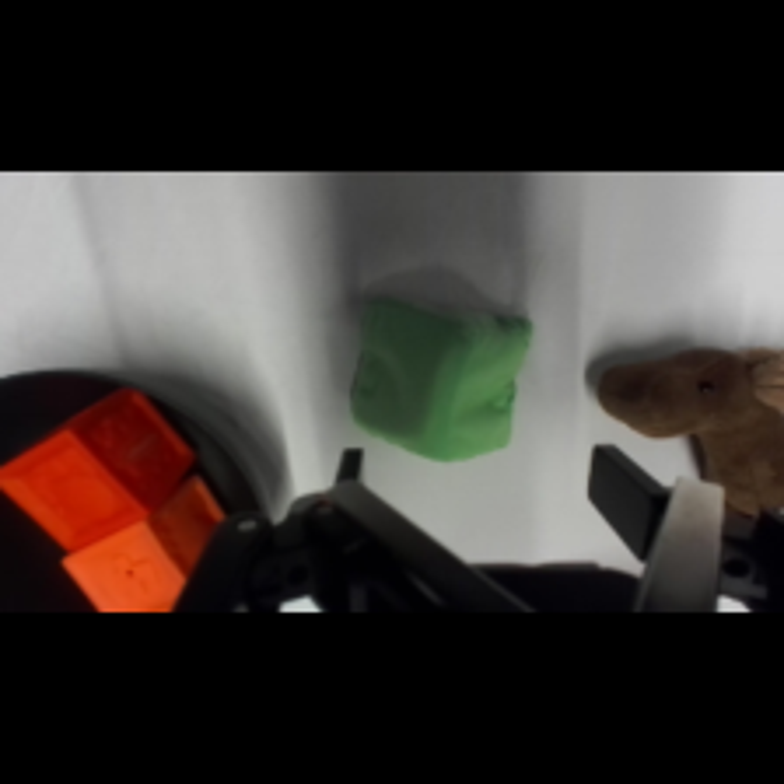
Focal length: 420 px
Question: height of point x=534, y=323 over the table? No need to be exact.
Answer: 0 millimeters

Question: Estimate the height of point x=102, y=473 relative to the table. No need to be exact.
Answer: 62 millimeters

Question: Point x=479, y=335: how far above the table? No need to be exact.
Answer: 44 millimeters

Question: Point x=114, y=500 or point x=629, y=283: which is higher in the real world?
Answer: point x=114, y=500

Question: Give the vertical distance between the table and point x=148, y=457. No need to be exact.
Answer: 39 millimeters

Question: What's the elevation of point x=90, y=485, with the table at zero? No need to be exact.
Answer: 59 millimeters

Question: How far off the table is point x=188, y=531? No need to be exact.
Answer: 42 millimeters

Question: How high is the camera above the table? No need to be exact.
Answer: 251 millimeters

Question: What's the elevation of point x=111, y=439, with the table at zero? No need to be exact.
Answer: 50 millimeters

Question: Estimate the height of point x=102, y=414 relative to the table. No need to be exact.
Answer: 45 millimeters

